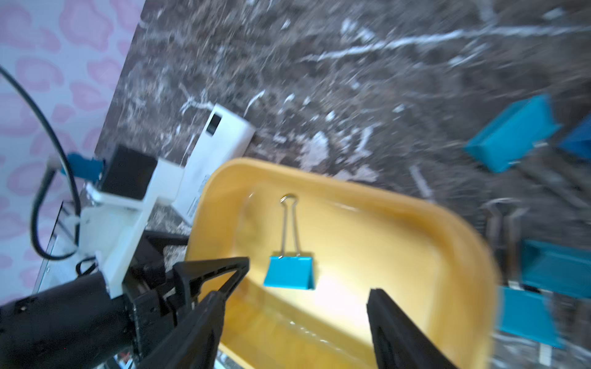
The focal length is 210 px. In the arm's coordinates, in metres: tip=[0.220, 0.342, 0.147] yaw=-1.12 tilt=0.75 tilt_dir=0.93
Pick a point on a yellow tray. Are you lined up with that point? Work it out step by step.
Yellow tray: at (378, 239)
Where the gripper would land if lowered vertically: (345, 261)
Offset right in the picture ~ 0.034 m
Offset up in the picture ~ 0.022 m
Picture right, in the arm's axes = (cos(yaw), sin(yaw)) = (cos(-1.12), sin(-1.12)) = (0.436, -0.900)
Picture up, in the arm's axes = (-sin(yaw), cos(yaw)) = (0.900, 0.436)
Move = offset right * picture right + offset up * picture up = 0.034 * (0.436, -0.900) + 0.022 * (0.900, 0.436) = (0.035, -0.021) m
Target = tip + move = (0.220, 0.342) + (0.035, -0.021) = (0.255, 0.321) m
Distance to move = sqrt(0.035**2 + (-0.021)**2) = 0.041 m
Lined up (within 0.02 m)? 0.041 >= 0.02, so no
